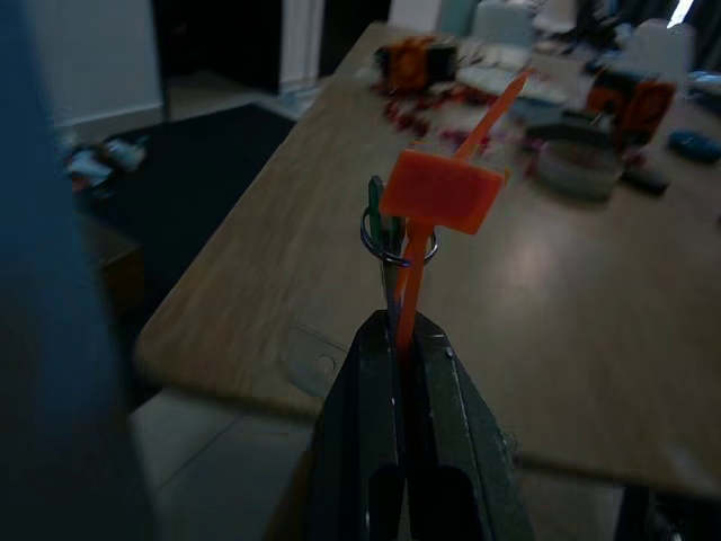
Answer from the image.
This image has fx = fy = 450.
Q: How far does pixel (331, 247) lie from the point of view of this shot?
A) 60.6 centimeters
B) 42.4 centimeters
C) 29.6 centimeters
A: C
Q: Give the depth of pixel (329, 113) relative to the camera.
A) 50.6 centimeters
B) 29.2 centimeters
C) 16.8 centimeters
D) 87.9 centimeters
A: A
Q: Report the depth value at pixel (357, 351).
A) 4.2 centimeters
B) 8.4 centimeters
A: B
